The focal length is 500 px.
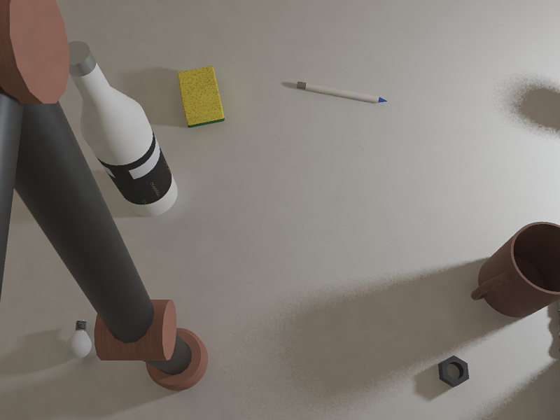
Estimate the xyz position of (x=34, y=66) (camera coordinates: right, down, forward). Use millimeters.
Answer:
(-110, -64, 223)

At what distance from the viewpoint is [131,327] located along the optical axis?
0.423 metres

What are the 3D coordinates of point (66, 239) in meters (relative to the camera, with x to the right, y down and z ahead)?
(-0.136, 0.019, 0.319)

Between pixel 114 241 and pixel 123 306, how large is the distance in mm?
73

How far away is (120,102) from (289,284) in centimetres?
32.3

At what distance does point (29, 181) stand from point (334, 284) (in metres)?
0.483

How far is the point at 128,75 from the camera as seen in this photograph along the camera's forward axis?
855 millimetres

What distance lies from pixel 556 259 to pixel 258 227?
39.7 centimetres

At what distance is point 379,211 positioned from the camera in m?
0.737

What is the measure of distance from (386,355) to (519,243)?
9.02 inches

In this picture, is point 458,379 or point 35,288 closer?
point 458,379

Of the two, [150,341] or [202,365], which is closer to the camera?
[150,341]

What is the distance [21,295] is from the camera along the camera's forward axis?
69.3 cm

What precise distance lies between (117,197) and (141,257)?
0.108 meters

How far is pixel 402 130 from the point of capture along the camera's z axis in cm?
79.6

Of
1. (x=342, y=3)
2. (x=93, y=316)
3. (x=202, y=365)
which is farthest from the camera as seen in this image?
(x=342, y=3)

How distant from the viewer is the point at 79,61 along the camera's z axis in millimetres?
479

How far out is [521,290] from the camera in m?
0.591

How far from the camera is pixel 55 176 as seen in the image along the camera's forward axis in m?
0.279

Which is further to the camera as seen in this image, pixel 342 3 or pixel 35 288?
pixel 342 3

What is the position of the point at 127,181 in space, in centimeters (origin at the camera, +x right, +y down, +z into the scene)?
(-19.6, -3.6, 64.2)

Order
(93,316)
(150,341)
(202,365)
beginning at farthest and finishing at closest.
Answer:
(93,316)
(202,365)
(150,341)

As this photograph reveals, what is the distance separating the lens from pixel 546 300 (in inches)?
23.19
